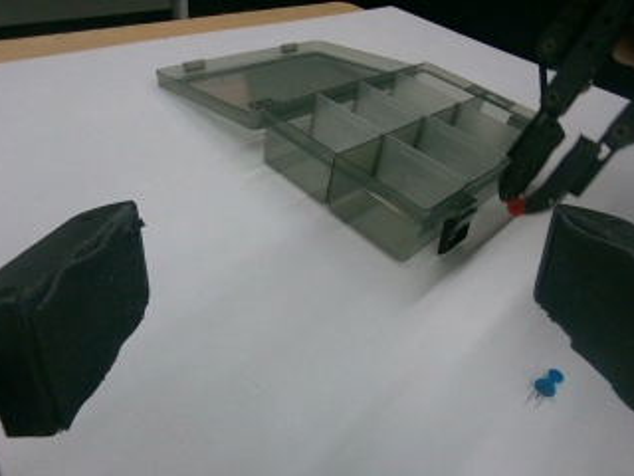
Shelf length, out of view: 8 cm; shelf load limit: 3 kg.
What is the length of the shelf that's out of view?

The shelf is listed as 8 cm long.

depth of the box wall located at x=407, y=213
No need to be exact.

~230 millimeters

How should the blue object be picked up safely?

Grip it by its plastic head and keep clear of the sharp metal point.

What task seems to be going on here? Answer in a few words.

Putting pins into a compartment box

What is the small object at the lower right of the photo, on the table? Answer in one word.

Pushpin

